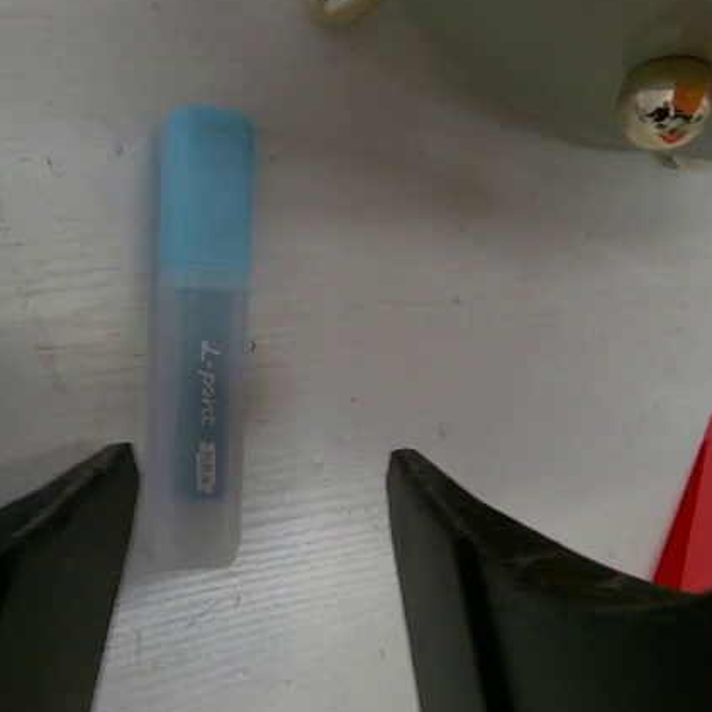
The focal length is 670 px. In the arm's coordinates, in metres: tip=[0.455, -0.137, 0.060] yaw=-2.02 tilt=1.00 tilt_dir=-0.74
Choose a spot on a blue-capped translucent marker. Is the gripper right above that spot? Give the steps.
Blue-capped translucent marker: pixel (202, 339)
Going straight down, the gripper lands at: (224, 457)
Error right in the image ≈ -0.007 m
Error up in the image ≈ 0.030 m
Image right, in the arm's axes = (cos(yaw), sin(yaw)) = (cos(-2.02), sin(-2.02)) = (-0.434, -0.901)
Image up, in the arm's axes = (-sin(yaw), cos(yaw)) = (0.901, -0.434)
Move = error right × image right + error up × image up = -0.007 × (-0.434, -0.901) + 0.030 × (0.901, -0.434) = (0.030, -0.007) m
Target = tip + move = (0.455, -0.137) + (0.030, -0.007) = (0.485, -0.144) m
Length of the move = √(0.030² + (-0.007)²) = 0.031 m
Lined up (within 0.02 m)? 0.031 ≥ 0.02, so no
